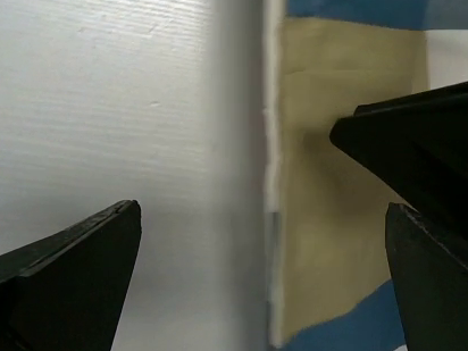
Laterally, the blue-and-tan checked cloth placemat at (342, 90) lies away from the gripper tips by 0.045 metres to the right.
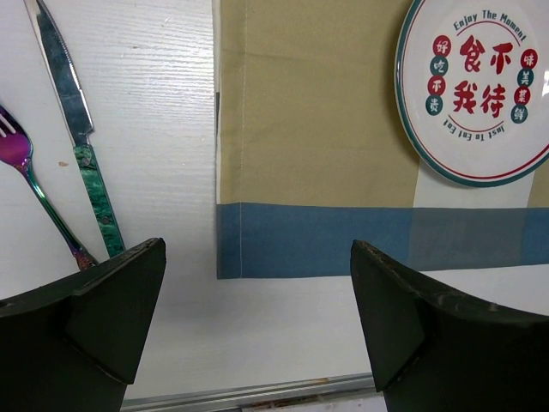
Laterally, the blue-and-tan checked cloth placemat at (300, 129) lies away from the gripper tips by 0.031 metres to the right.
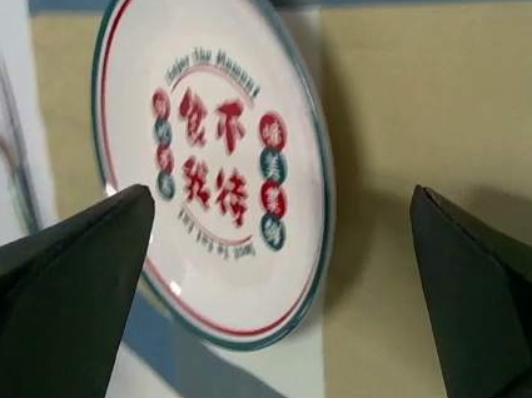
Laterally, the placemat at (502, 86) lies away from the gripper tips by 0.069 metres to the right.
